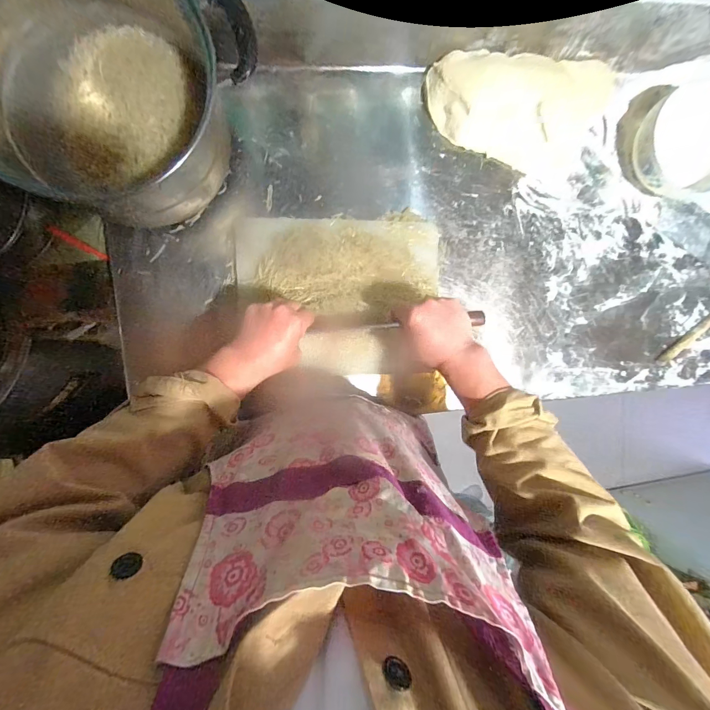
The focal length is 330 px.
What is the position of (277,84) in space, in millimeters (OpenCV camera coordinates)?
(-131, -456, 557)

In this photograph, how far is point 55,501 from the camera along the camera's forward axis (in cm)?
25.6

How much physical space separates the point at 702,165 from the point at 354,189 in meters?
0.637

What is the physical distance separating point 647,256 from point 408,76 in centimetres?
57.2

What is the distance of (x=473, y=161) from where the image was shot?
1.971 ft

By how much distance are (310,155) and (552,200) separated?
45.3 cm

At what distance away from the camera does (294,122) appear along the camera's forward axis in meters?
0.564

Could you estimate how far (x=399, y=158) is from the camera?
58.1cm

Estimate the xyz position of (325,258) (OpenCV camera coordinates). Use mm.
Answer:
(-47, -155, 534)

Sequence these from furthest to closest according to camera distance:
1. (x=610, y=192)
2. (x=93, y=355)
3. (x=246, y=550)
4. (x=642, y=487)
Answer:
(x=642, y=487) > (x=93, y=355) > (x=610, y=192) > (x=246, y=550)

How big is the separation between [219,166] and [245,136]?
0.096 meters

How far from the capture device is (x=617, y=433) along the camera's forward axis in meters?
1.633

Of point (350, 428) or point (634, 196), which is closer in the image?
point (350, 428)

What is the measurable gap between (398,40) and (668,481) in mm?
1912

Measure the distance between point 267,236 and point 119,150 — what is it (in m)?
0.248

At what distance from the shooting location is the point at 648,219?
0.639 meters

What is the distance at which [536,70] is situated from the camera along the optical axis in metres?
0.568

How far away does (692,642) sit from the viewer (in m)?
0.231

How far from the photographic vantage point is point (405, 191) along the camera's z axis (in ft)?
1.918

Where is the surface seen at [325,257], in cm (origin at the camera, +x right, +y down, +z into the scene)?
(-4.8, -15.8, 53.3)

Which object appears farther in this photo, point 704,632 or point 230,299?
point 230,299

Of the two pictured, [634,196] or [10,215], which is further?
[634,196]

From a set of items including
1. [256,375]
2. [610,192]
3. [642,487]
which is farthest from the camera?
[642,487]
